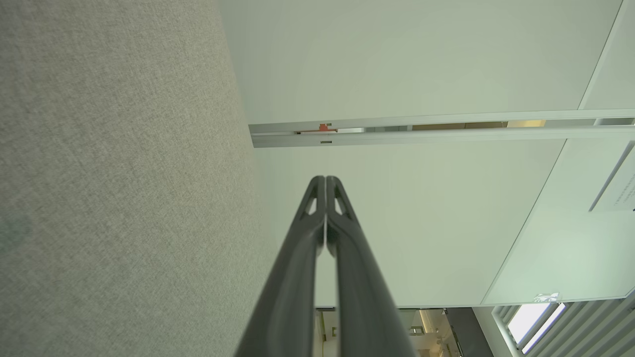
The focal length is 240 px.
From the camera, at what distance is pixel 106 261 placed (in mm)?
151

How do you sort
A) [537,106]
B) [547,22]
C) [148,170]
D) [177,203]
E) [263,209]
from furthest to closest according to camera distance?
[537,106], [547,22], [263,209], [177,203], [148,170]

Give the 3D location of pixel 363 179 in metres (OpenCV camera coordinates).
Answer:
(0.157, 0.033, 0.817)

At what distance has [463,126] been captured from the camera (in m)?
0.721

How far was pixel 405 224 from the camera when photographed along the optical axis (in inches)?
35.71

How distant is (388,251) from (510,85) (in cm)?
70.1

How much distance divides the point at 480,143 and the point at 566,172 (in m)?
0.352

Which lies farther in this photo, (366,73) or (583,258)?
(583,258)

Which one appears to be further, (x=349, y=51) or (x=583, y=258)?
(x=583, y=258)

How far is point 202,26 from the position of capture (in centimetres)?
26.9

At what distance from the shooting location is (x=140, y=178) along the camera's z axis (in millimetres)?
177

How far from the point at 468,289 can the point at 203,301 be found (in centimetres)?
122.2

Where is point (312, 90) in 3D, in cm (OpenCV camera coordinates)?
(-1.4, -22.6, 68.6)

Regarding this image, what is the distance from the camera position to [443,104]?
0.683 m

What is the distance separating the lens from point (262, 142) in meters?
0.777

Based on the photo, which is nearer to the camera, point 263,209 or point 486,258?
point 263,209

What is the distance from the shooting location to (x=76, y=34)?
0.436 ft

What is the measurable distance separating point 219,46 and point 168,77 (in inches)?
4.99

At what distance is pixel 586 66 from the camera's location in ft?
1.982

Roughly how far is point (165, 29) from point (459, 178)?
852 mm

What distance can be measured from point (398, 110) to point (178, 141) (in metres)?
0.619

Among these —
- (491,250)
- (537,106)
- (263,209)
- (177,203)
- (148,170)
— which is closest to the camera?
(148,170)

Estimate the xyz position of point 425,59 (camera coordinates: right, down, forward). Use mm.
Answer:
(284, -290, 627)
